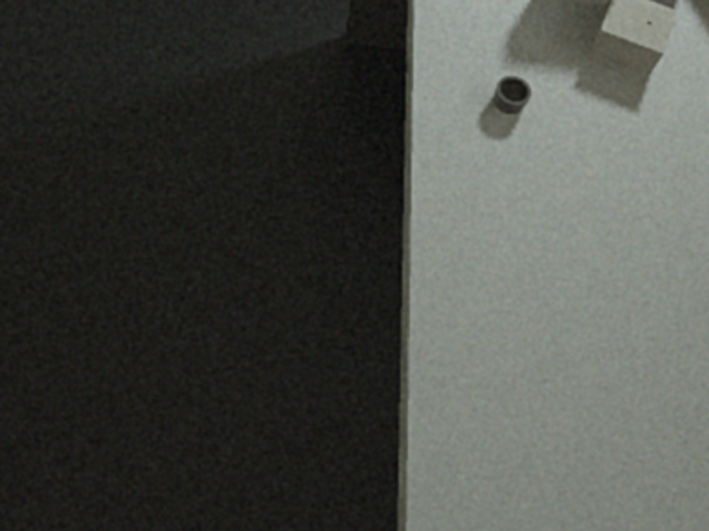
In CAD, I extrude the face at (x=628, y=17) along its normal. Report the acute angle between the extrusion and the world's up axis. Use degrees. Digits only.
0
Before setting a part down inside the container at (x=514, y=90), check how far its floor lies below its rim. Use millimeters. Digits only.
13
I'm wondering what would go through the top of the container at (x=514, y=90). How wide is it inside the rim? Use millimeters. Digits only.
27
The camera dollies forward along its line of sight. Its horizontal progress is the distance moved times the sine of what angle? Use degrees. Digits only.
25
